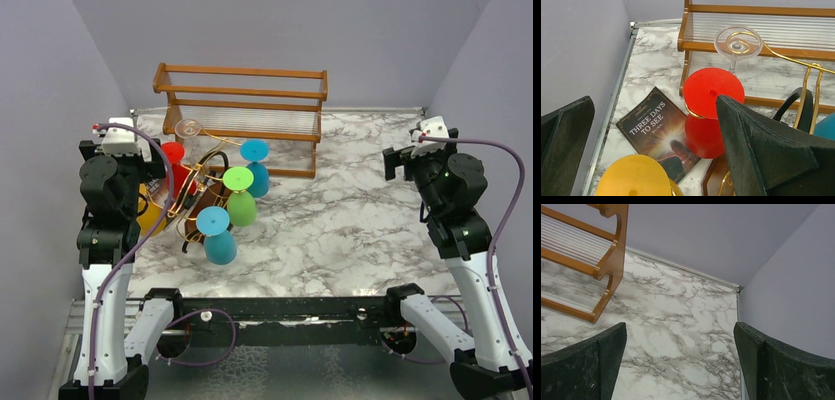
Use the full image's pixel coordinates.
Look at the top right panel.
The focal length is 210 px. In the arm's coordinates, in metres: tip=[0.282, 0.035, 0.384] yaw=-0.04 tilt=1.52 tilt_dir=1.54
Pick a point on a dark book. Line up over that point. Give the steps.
Dark book: pixel (660, 132)
Where the gripper would land: (684, 185)
Error right in the image: about -0.051 m
Error up in the image: about 0.116 m
Image right, in the arm's axes = (cos(yaw), sin(yaw)) = (cos(-0.04), sin(-0.04)) = (0.999, -0.040)
Image up, in the arm's axes = (-sin(yaw), cos(yaw)) = (0.040, 0.999)
Move = error right * image right + error up * image up = -0.051 * (0.999, -0.040) + 0.116 * (0.040, 0.999) = (-0.046, 0.118) m
Goal = tip + move = (0.282, 0.035) + (-0.046, 0.118) = (0.236, 0.153) m
Distance to move = sqrt((-0.046)^2 + 0.118^2) = 0.127 m
Lined up to begin with (within 0.02 m)? 0.127 >= 0.02, so no
